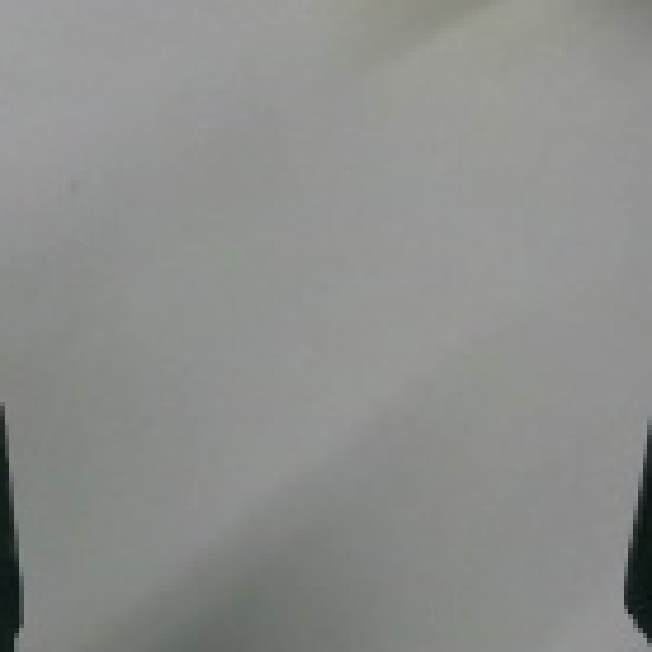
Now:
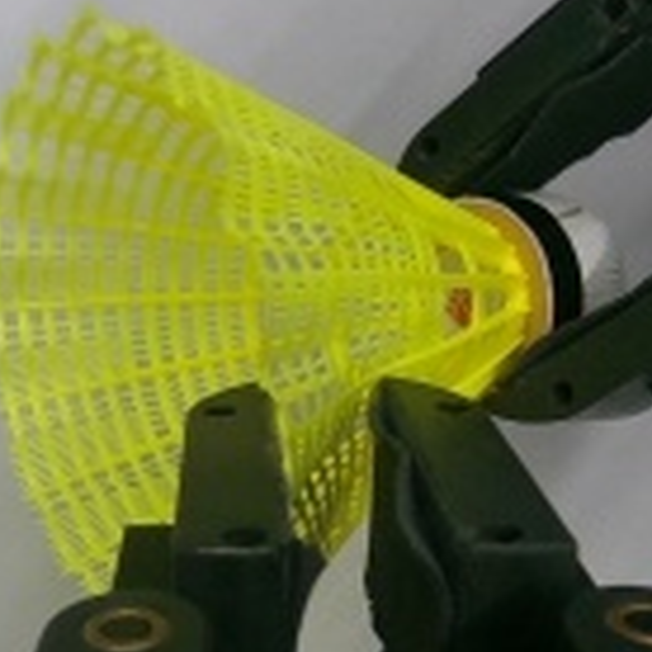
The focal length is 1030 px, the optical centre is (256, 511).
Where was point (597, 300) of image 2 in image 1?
moved
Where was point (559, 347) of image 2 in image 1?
moved
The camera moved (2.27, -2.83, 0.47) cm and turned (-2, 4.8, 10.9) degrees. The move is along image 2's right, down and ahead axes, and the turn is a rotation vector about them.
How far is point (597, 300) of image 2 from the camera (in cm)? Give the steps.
In image 1: it moved, so can't triangulate
Estimated depth ≈ 13.2 cm
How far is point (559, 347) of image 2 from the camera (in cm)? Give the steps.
In image 1: it moved, so can't triangulate
Estimated depth ≈ 12.8 cm
